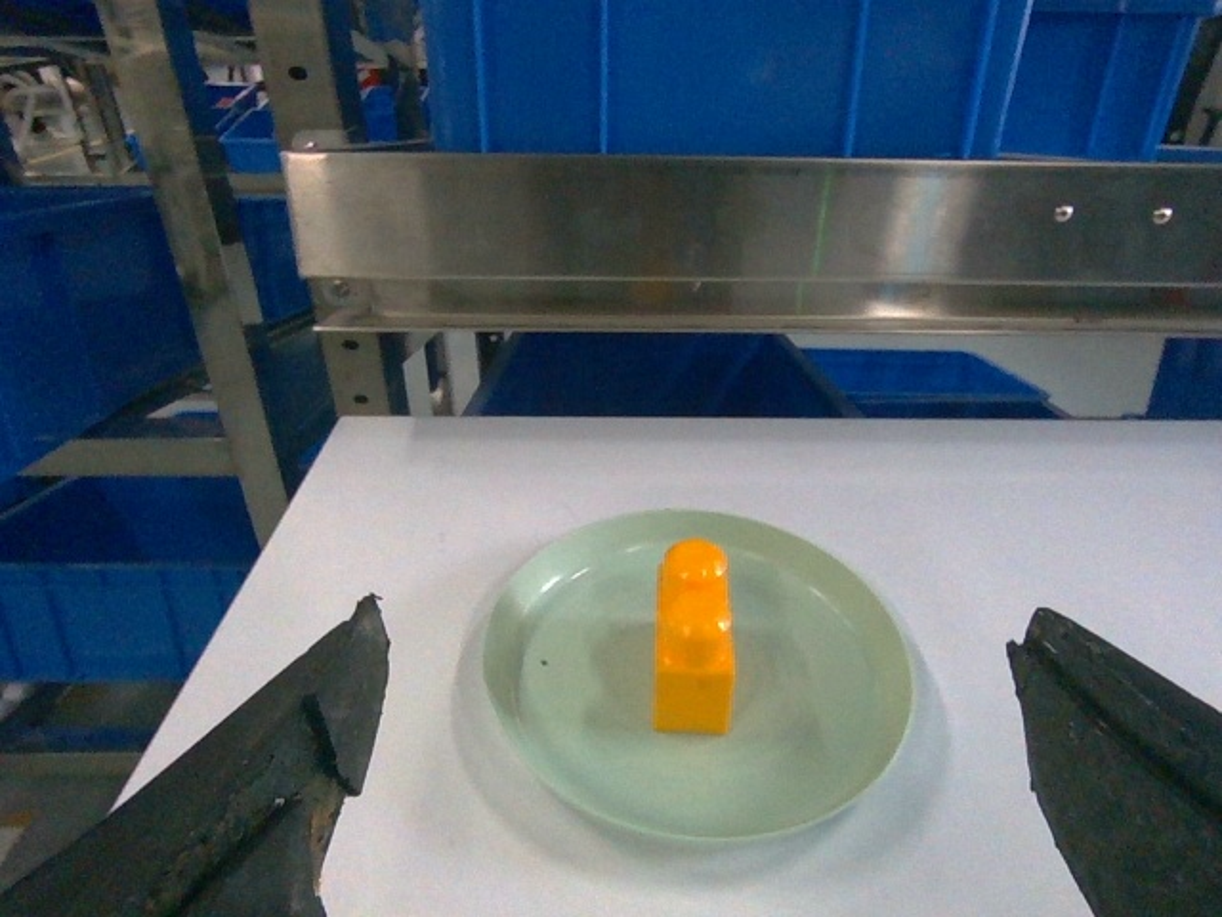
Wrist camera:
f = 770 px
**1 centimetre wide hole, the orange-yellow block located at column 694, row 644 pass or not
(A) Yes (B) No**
(B)

